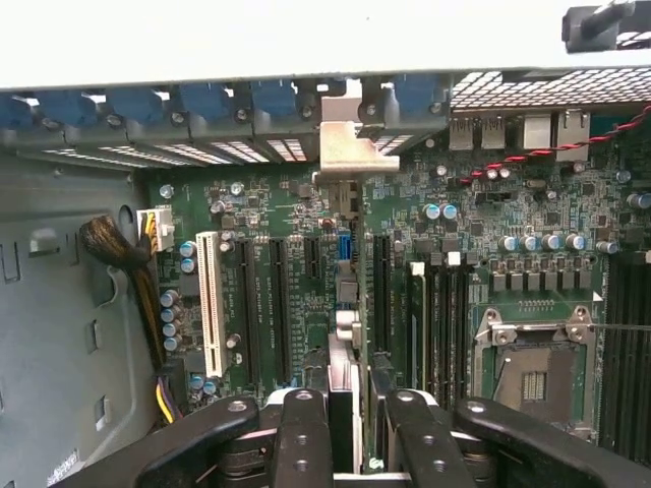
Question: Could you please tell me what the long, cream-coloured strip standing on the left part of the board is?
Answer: It is an expansion slot on the motherboard, of the kind that holds an add-in card.

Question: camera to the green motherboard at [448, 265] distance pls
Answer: approximately 227mm

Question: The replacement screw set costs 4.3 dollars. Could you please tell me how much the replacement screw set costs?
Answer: The replacement screw set costs 4.3 dollars.

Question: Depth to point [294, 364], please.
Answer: approximately 250mm

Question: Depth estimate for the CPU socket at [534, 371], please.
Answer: approximately 248mm

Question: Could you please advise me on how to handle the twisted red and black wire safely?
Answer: Move it gently without tugging, so that it doesn't come loose or snag on nearby parts.

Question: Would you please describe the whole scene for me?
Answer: This is a view into an open metal computer case with a green circuit board full of slots, connectors and small components. A black gripper reaches in from the bottom and is positioned around an upright card near the middle. Blue plastic pieces line the top edge of the case, and cables run along the left side.

